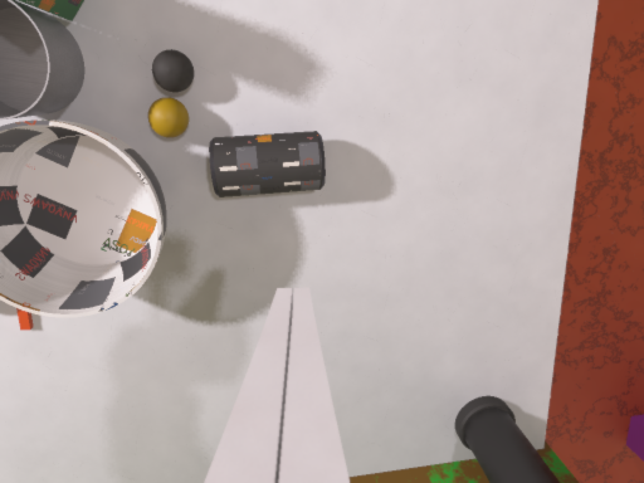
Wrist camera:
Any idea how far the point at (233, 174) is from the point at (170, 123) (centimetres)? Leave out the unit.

8.5

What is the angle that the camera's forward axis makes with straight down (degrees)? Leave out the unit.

19

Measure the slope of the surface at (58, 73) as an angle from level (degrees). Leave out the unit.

89

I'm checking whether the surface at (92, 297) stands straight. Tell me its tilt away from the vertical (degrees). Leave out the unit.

6

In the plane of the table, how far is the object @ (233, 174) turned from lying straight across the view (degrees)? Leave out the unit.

3

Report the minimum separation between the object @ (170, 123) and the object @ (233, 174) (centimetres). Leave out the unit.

2.9

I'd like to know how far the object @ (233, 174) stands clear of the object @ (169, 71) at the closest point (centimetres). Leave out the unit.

5.7

